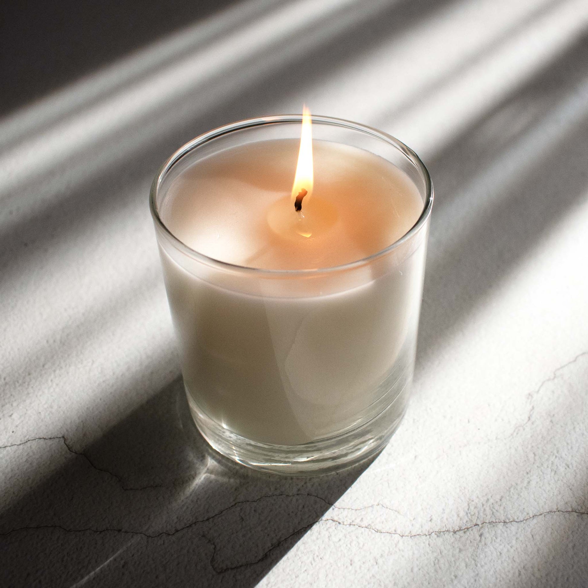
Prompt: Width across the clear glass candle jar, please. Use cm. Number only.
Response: 7.2

